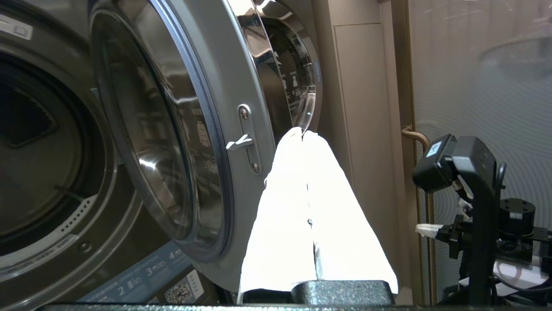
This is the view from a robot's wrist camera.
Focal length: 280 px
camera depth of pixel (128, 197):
25 inches
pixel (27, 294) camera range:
20 inches
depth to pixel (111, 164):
24 inches
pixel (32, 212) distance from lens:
21 inches
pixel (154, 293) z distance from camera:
27 inches
